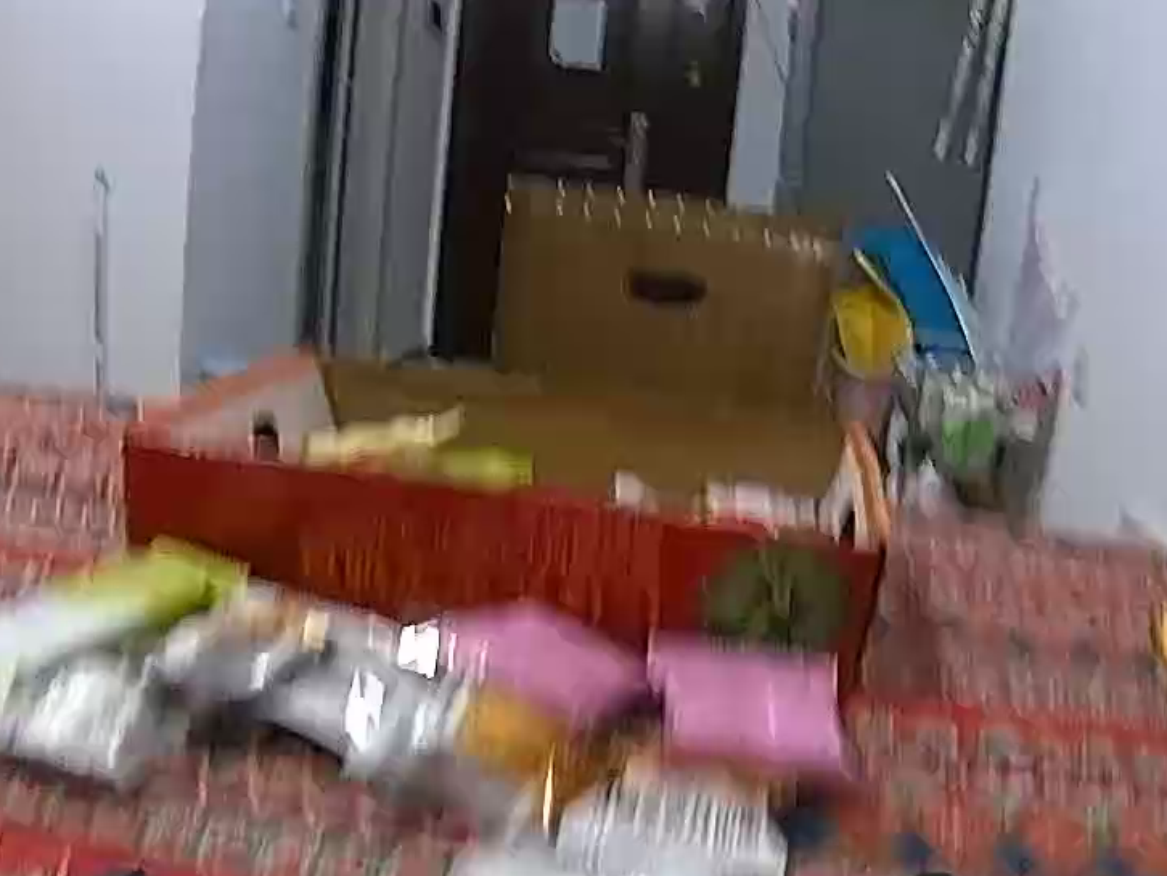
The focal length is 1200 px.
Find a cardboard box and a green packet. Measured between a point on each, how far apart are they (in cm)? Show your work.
Cardboard box: pixel (391, 542), depth ~ 47.4 cm
Green packet: pixel (132, 593), depth ~ 44.6 cm
Gap in the image plane ~ 10.1 cm
Depth gap = 47.4 - 44.6 = 2.8 cm
Straight-line distance = sqrt(gap in the image plane**2 + depth gap**2) = sqrt(10.1**2 + 2.8**2) = 10.5 cm
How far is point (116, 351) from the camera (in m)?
2.882
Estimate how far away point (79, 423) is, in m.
0.751
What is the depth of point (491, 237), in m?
4.731
